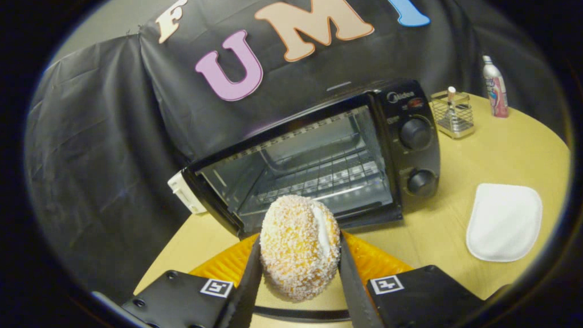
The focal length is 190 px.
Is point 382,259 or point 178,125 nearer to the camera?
point 382,259

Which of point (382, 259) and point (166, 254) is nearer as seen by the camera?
point (382, 259)

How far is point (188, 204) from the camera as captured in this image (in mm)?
540

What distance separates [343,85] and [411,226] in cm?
55.4

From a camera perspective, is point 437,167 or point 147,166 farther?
point 147,166

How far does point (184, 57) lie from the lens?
2.034 feet

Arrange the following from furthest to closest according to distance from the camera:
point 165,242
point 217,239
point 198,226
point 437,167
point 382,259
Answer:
1. point 165,242
2. point 198,226
3. point 217,239
4. point 437,167
5. point 382,259

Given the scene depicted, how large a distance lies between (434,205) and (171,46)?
1.169m

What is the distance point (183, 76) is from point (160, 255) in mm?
842

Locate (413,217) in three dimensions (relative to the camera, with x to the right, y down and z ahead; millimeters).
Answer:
(173, 88, 215)

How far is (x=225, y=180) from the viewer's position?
30.5 centimetres

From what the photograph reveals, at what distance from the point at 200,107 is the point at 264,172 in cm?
56.6

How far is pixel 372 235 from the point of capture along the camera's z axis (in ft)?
0.743

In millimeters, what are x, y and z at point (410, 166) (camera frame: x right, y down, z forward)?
(135, 4, 181)

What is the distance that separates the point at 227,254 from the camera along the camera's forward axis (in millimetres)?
102

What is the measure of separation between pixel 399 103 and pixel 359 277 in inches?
6.59

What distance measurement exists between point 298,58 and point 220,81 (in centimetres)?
33.7

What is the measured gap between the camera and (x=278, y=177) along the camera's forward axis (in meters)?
0.450

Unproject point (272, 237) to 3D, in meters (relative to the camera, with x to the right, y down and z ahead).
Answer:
(-0.013, 0.054, 0.111)

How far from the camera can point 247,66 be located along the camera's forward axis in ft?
1.971

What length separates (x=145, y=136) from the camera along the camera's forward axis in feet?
2.309

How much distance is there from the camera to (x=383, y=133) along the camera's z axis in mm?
171

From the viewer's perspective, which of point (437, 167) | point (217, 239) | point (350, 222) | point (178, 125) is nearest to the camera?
point (437, 167)
